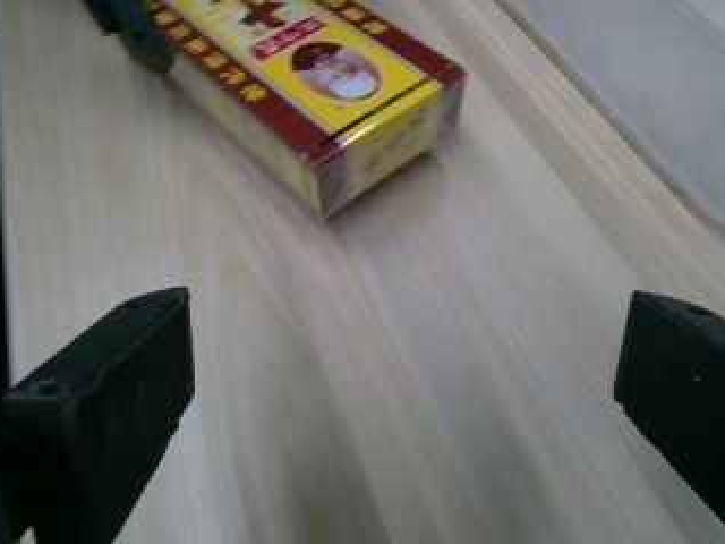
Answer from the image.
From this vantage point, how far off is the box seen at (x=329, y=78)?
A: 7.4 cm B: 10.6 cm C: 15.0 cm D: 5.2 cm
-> C
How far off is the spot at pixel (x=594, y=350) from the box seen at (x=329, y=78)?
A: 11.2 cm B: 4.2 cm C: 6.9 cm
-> A
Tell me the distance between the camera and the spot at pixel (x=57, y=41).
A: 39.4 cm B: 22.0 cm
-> B
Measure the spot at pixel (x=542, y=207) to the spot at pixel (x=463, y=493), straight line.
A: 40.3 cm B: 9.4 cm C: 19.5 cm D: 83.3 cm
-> B
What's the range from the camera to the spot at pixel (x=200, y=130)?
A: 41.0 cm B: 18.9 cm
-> B
